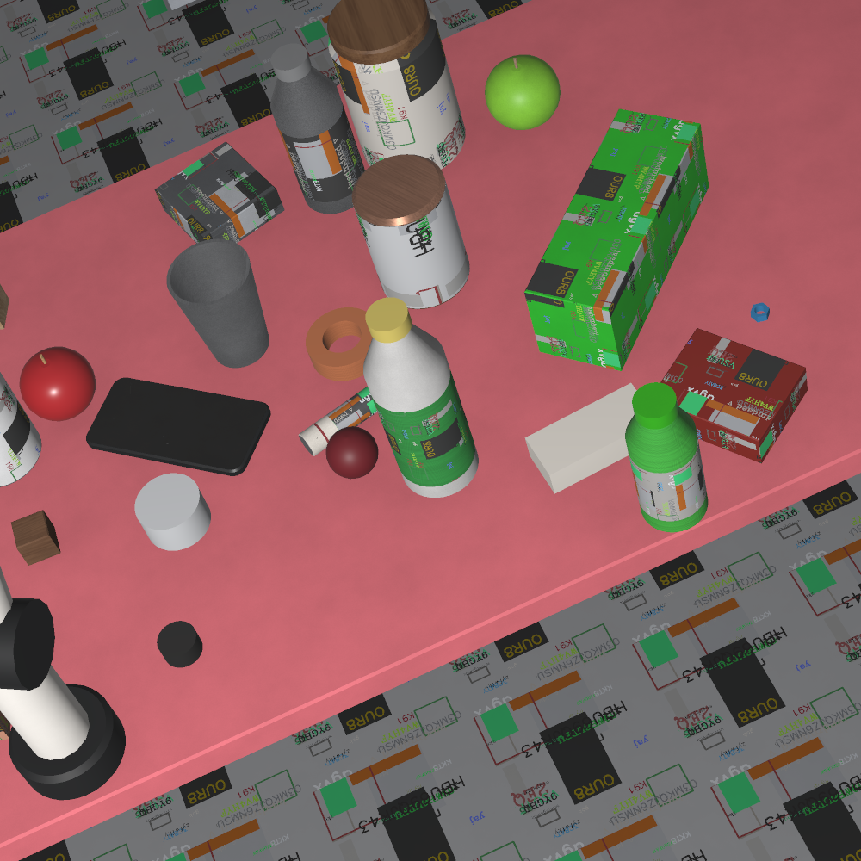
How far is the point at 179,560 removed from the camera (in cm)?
150.2

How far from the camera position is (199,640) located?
4.744ft

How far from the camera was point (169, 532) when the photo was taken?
148.8 cm

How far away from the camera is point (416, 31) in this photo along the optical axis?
1.568m

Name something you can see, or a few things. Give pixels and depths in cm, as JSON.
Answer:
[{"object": "jar", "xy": [395, 79], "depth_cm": 158.3}, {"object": "nut", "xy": [758, 308], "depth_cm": 152.4}]

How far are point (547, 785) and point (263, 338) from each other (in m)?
0.745

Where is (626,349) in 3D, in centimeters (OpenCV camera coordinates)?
(15.0, -6.2, 151.8)

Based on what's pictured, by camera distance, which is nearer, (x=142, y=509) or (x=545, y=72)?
(x=142, y=509)

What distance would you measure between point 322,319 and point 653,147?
0.295 metres

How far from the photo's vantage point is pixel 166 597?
1485mm

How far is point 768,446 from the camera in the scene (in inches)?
56.85

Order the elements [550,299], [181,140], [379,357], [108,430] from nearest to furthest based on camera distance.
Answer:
[379,357] → [550,299] → [108,430] → [181,140]

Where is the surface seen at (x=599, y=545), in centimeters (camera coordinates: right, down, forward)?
(12.2, 8.3, 143.4)

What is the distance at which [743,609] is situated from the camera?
7.211 ft

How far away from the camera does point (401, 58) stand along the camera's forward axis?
157.5 centimetres

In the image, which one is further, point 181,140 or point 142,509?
point 181,140

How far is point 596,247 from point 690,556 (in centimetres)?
82.1

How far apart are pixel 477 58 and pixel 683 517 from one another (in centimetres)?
53.7
